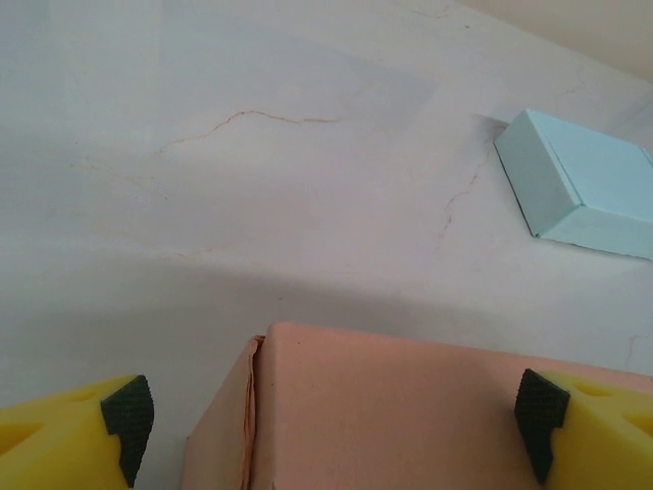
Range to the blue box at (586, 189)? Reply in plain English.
Looking through the camera, the blue box at (586, 189) is about 29.1 cm away.
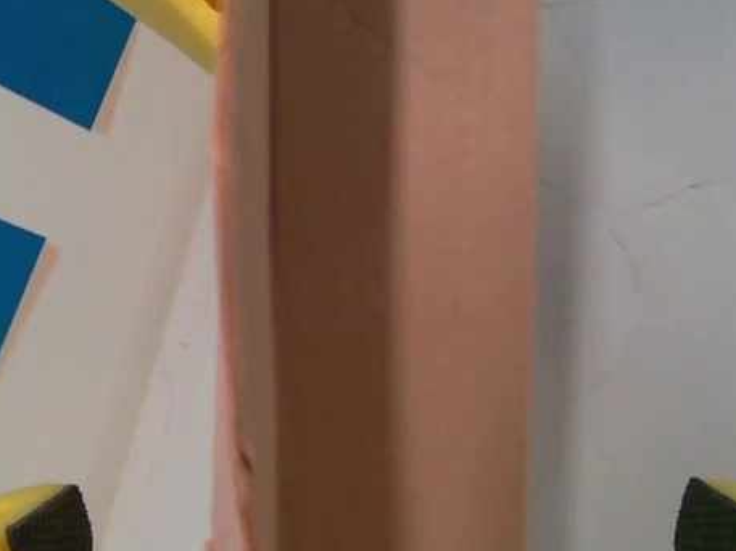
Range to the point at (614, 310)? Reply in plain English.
Looking through the camera, the point at (614, 310) is about 24.4 cm away.
